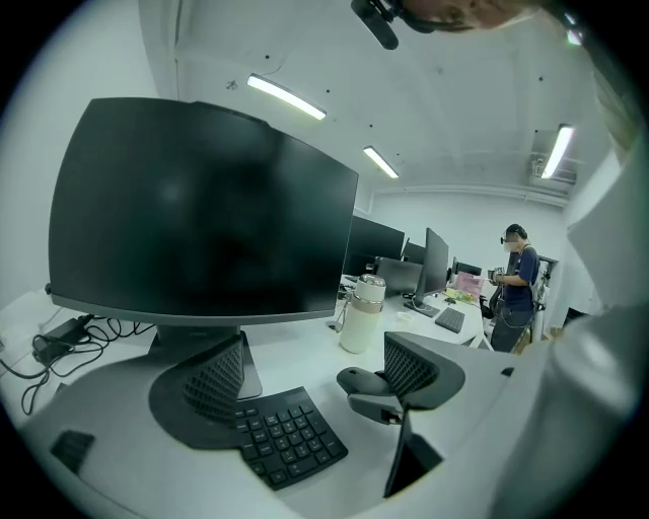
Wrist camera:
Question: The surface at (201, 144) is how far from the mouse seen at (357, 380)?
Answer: About 41.9 cm

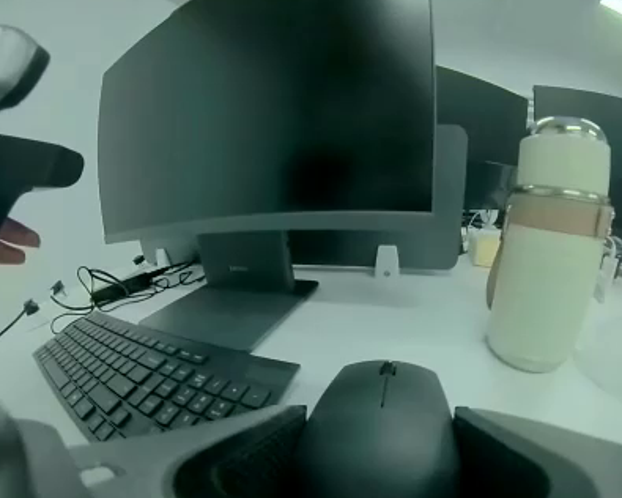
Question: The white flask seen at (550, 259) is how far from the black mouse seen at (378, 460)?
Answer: About 16.9 cm

